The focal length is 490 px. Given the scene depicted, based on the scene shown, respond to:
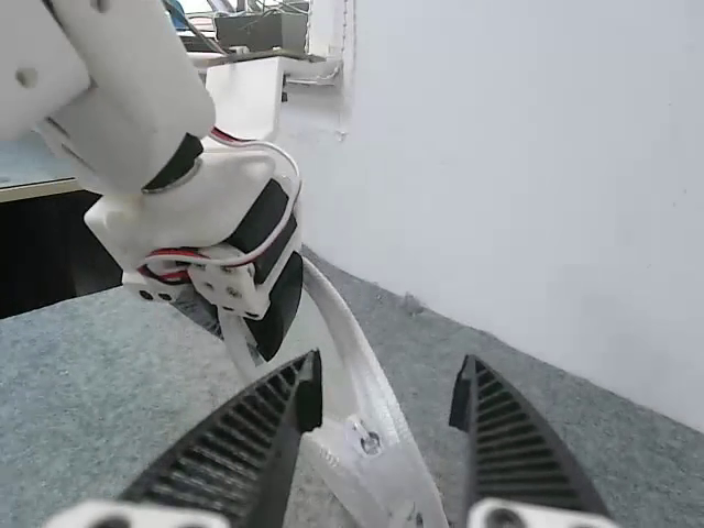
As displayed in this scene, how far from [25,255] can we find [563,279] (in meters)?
1.339

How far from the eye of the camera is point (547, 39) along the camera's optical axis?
1.416 feet

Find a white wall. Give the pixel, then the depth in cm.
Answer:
(528, 165), 47.0 cm

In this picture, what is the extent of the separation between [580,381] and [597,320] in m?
0.058

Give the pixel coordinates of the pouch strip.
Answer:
[350,358]

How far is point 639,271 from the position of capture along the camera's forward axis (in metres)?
0.420

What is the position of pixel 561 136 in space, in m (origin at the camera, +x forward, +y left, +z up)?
(0.441, -0.176, 0.113)

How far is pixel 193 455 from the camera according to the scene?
0.281 ft

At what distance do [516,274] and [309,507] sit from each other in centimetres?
30.5

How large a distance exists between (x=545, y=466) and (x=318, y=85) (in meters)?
0.635

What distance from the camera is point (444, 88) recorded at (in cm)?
51.7

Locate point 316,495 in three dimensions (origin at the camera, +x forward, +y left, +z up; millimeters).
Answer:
(321, 30, -149)

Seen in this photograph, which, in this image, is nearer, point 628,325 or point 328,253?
point 628,325

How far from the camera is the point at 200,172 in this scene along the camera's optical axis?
0.185 meters

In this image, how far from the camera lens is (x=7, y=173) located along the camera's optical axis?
4.327 ft

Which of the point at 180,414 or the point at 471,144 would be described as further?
the point at 471,144

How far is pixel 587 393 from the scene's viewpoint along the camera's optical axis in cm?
42.5

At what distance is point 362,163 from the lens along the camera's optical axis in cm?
62.8

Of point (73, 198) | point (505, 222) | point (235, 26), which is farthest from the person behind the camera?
point (73, 198)
